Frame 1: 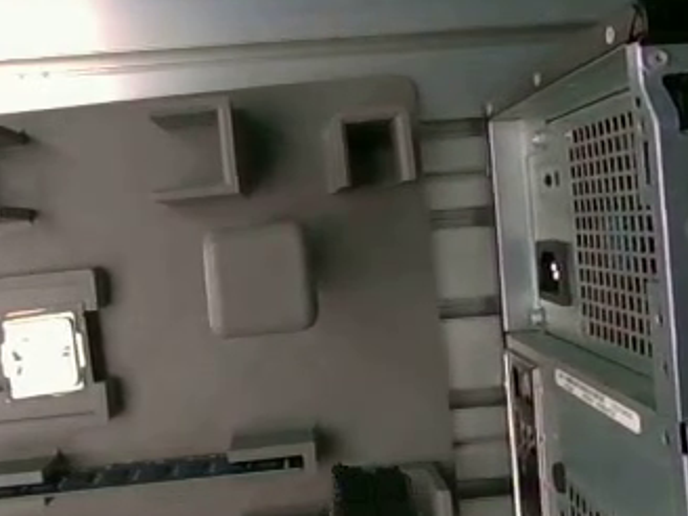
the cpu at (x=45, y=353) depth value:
345 millimeters.
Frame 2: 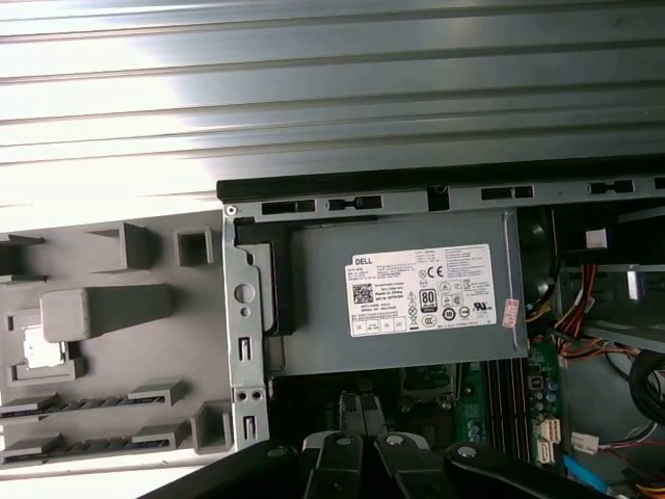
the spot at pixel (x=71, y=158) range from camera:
376 millimeters.
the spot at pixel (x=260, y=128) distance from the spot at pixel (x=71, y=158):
177 millimeters.
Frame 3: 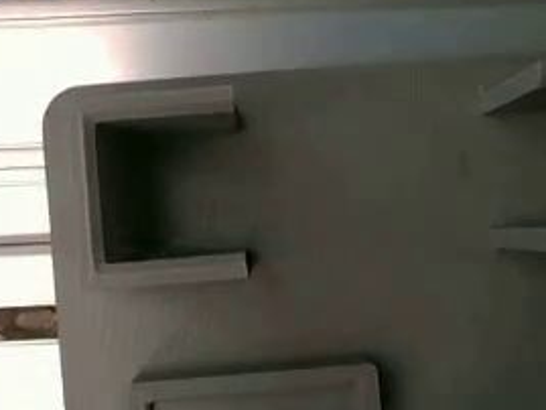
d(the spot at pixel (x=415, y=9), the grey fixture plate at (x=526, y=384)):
98 millimeters.
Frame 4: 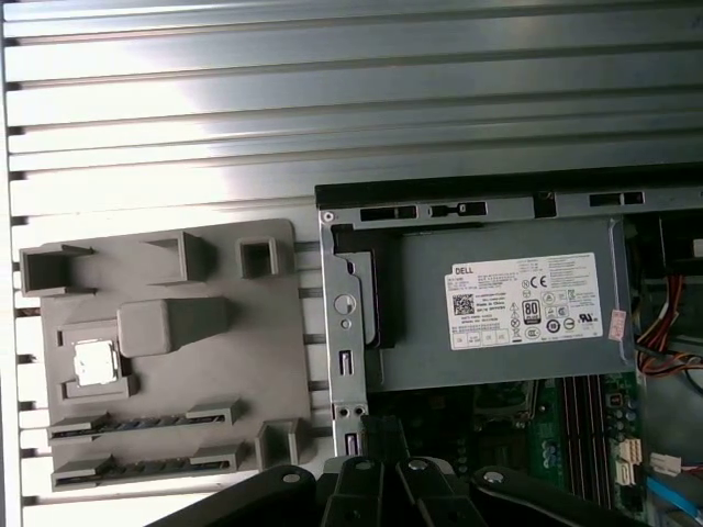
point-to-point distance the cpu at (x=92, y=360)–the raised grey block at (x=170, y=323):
172 millimeters.
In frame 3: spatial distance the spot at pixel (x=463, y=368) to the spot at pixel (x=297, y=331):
42 millimeters.
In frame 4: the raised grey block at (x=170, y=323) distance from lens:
231 millimeters.
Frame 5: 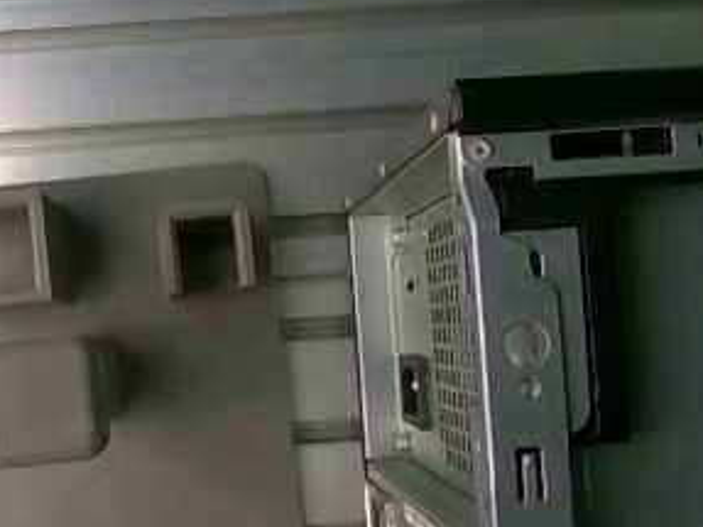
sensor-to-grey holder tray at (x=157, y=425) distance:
358 millimeters.
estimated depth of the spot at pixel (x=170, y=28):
375 millimeters.
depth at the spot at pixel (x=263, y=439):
364 millimeters.
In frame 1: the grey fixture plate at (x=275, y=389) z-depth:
363 millimeters.
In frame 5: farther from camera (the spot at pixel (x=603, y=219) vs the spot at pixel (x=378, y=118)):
The spot at pixel (x=378, y=118).
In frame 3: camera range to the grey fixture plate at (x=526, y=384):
198 millimeters.
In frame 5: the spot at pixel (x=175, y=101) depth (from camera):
373 millimeters.
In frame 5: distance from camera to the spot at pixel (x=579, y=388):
210 millimeters.
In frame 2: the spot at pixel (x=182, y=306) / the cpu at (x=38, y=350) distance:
126 millimeters.
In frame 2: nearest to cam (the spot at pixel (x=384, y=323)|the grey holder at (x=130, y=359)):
The spot at pixel (x=384, y=323).
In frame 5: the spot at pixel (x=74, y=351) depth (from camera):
221 millimeters.
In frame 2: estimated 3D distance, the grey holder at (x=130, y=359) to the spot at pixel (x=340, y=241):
255 millimeters.
